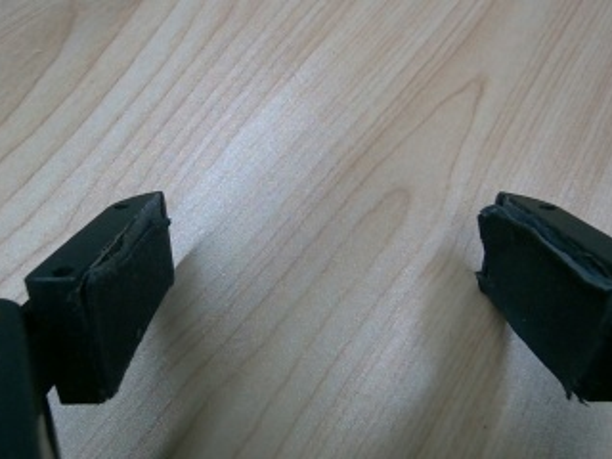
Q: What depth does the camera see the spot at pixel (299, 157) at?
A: 11.6cm
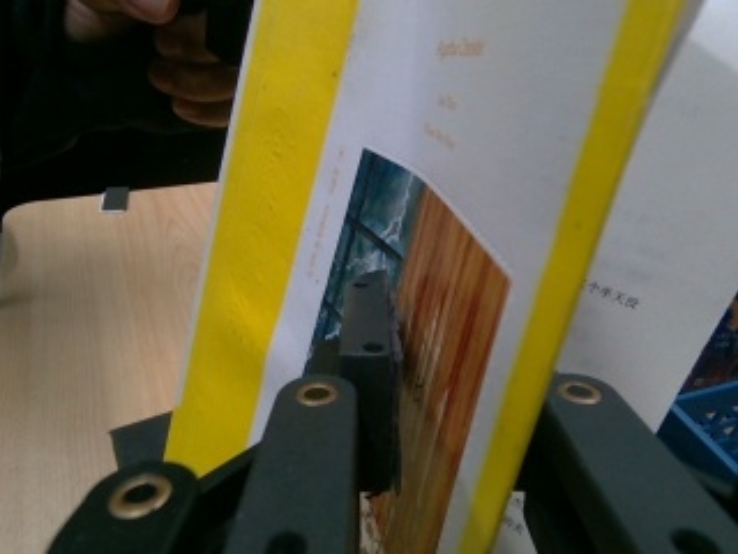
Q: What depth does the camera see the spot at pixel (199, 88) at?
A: 22.1cm
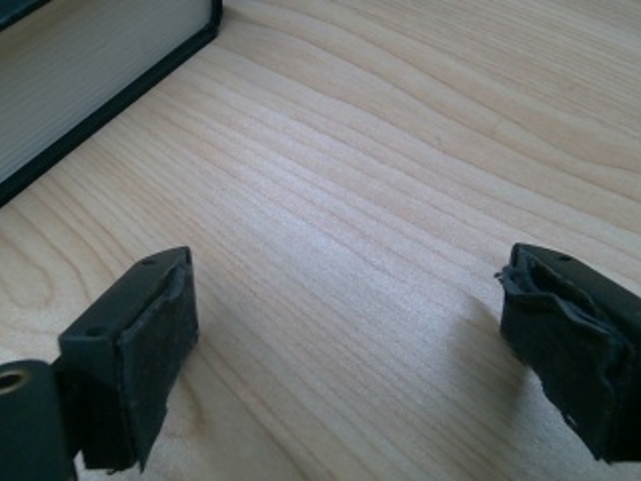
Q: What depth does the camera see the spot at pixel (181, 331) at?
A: 7.8cm
